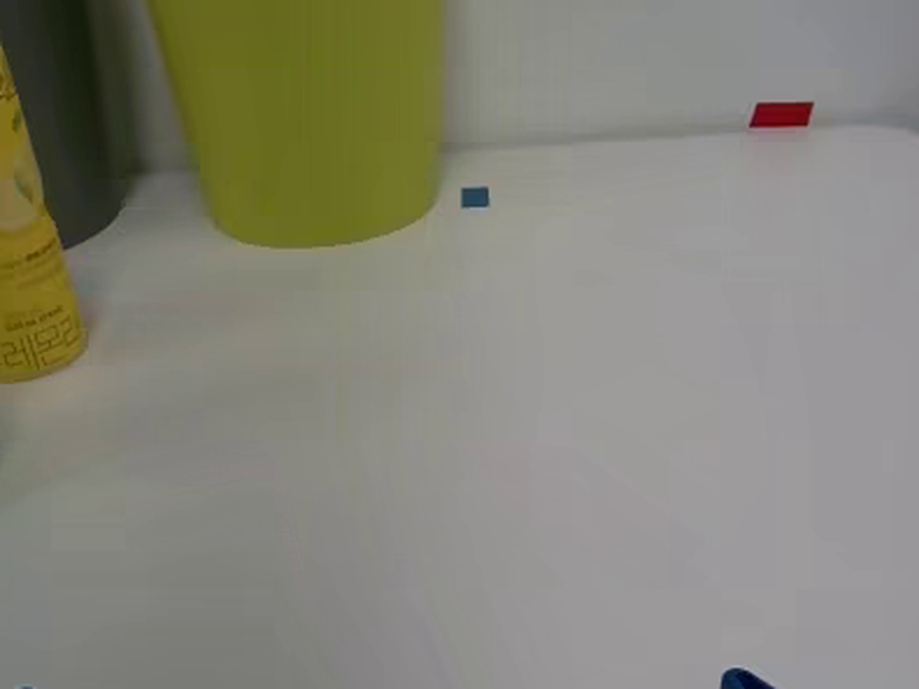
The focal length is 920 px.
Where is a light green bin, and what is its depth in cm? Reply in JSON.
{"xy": [298, 8], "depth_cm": 48.7}
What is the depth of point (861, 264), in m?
0.50
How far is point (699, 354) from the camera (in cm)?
43.6
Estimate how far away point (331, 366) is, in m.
0.45
